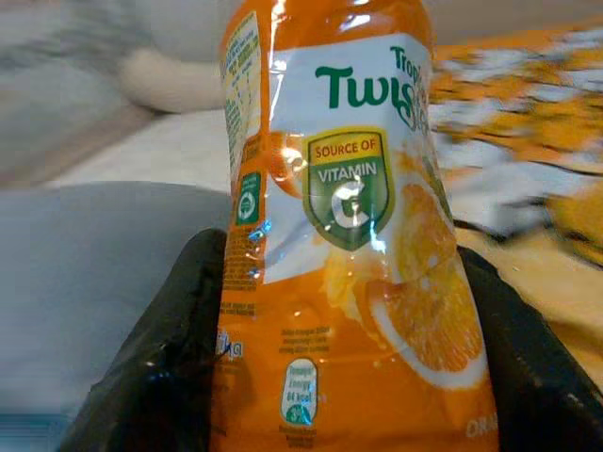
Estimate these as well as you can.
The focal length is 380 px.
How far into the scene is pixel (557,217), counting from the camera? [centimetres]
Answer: 25.0 cm
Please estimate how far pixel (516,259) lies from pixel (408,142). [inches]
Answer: 7.9 in
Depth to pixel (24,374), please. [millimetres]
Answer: 220 mm
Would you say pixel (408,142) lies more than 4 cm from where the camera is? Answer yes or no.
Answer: Yes
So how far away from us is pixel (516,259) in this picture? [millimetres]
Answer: 231 mm
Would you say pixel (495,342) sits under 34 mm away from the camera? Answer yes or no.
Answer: No
